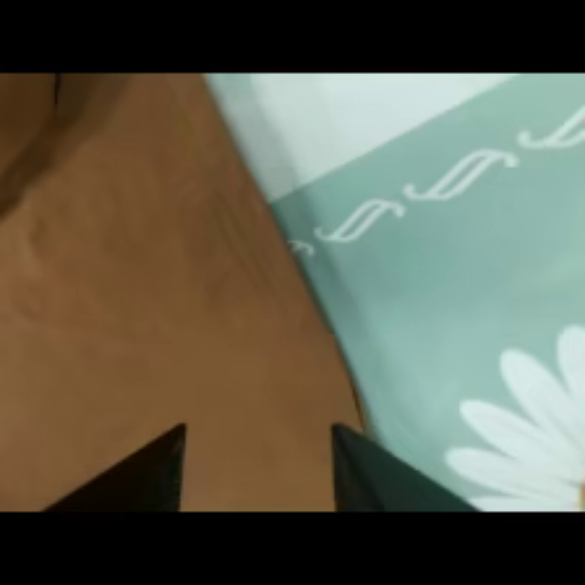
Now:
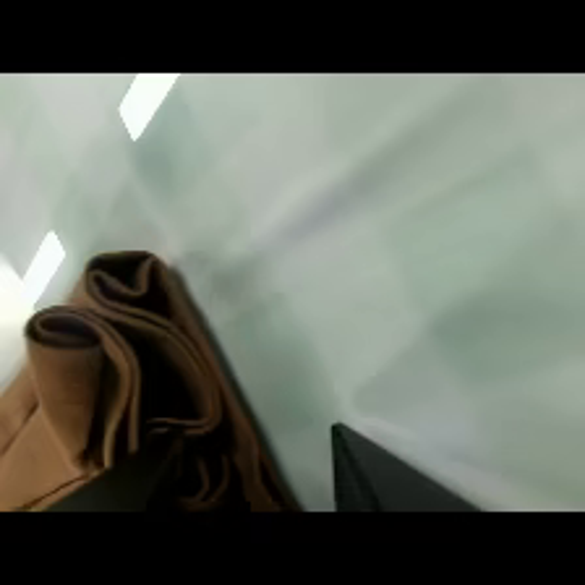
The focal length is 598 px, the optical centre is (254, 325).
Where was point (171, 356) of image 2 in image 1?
out of view
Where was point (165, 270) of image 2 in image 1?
out of view
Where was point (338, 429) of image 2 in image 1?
on the gripper
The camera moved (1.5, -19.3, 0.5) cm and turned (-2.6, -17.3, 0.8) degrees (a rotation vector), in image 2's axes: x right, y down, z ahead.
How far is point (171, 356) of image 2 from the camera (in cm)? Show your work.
In image 1: out of view, so can't triangulate
Depth ≈ 19.8 cm
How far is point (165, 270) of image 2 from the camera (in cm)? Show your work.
In image 1: out of view, so can't triangulate
Depth ≈ 20.9 cm
